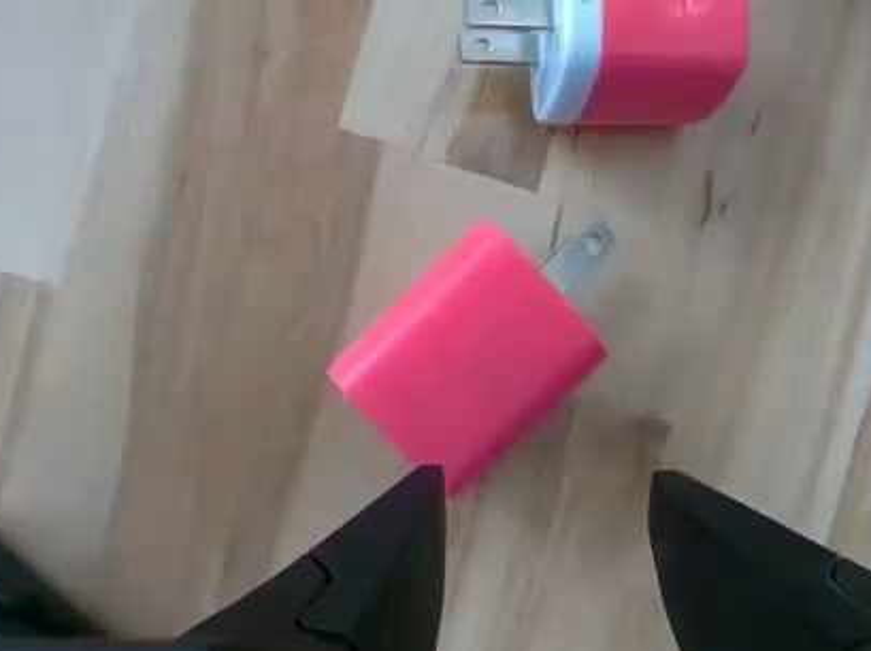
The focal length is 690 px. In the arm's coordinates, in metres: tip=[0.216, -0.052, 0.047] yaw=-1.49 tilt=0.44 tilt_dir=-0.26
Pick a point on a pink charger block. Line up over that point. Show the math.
Pink charger block: at (469, 354)
Going straight down, the gripper lands at: (494, 485)
Offset right in the image ≈ -0.010 m
Offset up in the image ≈ 0.026 m
Image right, in the arm's axes = (cos(yaw), sin(yaw)) = (cos(-1.49), sin(-1.49)) = (0.081, -0.997)
Image up, in the arm's axes = (-sin(yaw), cos(yaw)) = (0.997, 0.081)
Move = offset right * image right + offset up * image up = -0.010 * (0.081, -0.997) + 0.026 * (0.997, 0.081) = (0.025, 0.012) m
Goal = tip + move = (0.216, -0.052) + (0.025, 0.012) = (0.241, -0.040) m
Distance to move = sqrt(0.025^2 + 0.012^2) = 0.028 m
Lined up already (within 0.02 m)? 0.028 >= 0.02, so no
